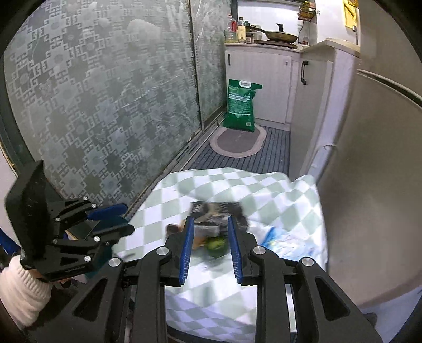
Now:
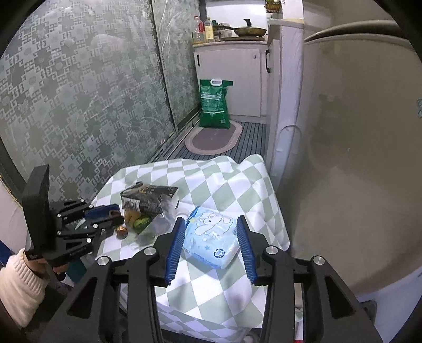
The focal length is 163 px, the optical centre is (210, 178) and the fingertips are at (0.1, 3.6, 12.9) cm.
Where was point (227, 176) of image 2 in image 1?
[290, 196]
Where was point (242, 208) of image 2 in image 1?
[306, 230]
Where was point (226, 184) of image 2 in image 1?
[292, 205]
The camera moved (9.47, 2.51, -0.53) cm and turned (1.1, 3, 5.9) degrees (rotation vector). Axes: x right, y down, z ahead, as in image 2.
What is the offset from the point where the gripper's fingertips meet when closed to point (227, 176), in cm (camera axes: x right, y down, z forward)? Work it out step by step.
Match in image 1: (290, 196)
Lens distortion: too large to triangulate
Estimated depth ≈ 24.7 cm
Right of the camera = (x - centre x) · depth / focal length = (227 - 210) · 24.7 / 163 = 2.6 cm
Down from the camera = (y - centre y) · depth / focal length = (176 - 178) · 24.7 / 163 = -0.3 cm
From the fingertips = (right, down, depth) - fingertips = (2.6, -0.3, 24.7) - (0.1, 3.6, 12.9) = (2.5, -3.9, 11.8) cm
If I closed now, would that point be between the fingertips? no
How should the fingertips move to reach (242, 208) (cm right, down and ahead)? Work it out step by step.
Match in image 1: (306, 230)
Lens distortion: too large to triangulate
Estimated depth ≈ 20.7 cm
Right of the camera ≈ 4.2 cm
Down from the camera ≈ 3.9 cm
From the fingertips = (right, down, depth) - fingertips = (4.2, 3.9, 20.7) - (0.1, 3.6, 12.9) = (4.1, 0.3, 7.8) cm
If I closed now, would that point be between the fingertips? no
